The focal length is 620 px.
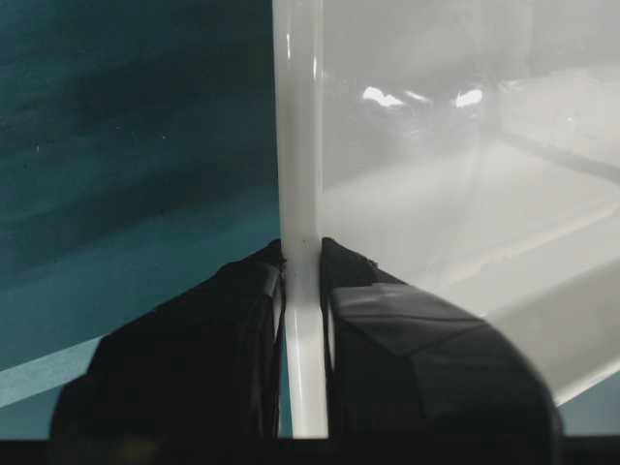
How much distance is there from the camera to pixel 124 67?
0.428 feet

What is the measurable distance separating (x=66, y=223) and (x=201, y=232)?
0.033 meters

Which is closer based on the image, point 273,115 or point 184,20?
point 184,20

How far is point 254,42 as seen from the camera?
0.153 m

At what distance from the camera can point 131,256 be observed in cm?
15.2

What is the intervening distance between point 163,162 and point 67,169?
0.021 metres

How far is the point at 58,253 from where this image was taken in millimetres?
146

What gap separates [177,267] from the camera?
0.160 meters

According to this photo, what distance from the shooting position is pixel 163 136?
0.141 metres

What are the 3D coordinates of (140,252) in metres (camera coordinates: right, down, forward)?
(-0.039, 0.006, 0.153)

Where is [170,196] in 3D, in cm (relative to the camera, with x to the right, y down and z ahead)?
(-3.1, -0.8, 14.9)

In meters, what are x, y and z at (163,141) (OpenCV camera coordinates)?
(-0.031, -0.020, 0.142)

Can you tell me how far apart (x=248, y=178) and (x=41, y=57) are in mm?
55

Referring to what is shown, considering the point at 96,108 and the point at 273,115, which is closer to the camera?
the point at 96,108

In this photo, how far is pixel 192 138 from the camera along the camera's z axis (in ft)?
0.474

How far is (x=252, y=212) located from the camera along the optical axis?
16.1 cm

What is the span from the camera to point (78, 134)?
0.133m

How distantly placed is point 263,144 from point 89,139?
0.044 metres

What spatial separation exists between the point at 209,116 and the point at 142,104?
0.016 metres
